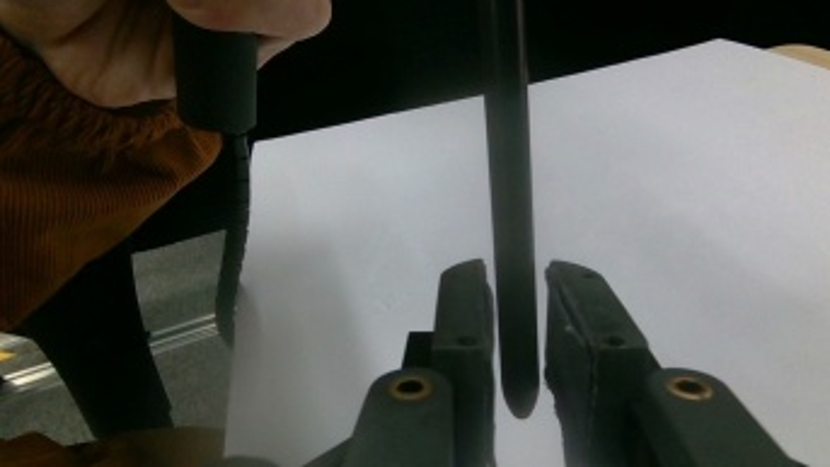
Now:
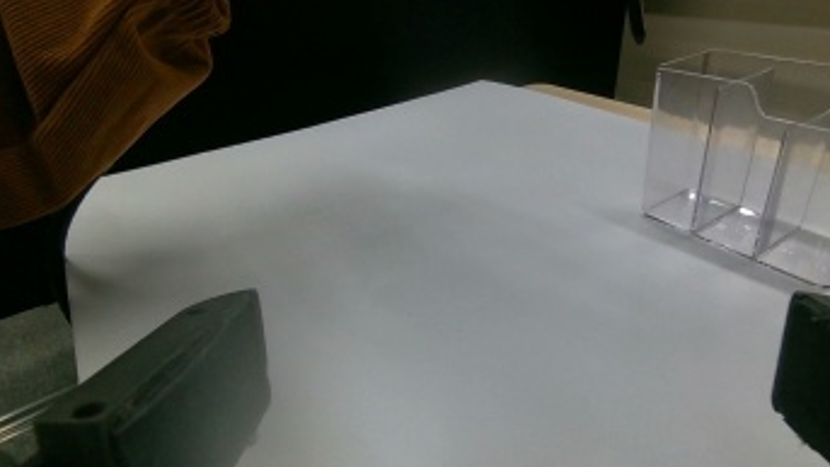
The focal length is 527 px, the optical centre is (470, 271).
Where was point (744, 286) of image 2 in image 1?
out of view
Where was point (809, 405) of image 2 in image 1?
on the gripper
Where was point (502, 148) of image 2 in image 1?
[749, 146]
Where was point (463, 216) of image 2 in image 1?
[691, 249]
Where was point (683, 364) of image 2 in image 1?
out of view
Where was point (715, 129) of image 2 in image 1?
out of view
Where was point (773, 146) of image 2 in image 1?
out of view
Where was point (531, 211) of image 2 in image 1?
[792, 257]
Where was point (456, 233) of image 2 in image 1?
[679, 276]
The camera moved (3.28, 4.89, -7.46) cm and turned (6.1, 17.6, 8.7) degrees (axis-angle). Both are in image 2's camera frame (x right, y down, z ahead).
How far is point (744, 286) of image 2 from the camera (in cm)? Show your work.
Match in image 1: out of view, so can't triangulate
Depth ≈ 29.2 cm
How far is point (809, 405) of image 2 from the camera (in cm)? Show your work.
Match in image 1: it moves with the camera, so can't triangulate
Depth ≈ 8.1 cm
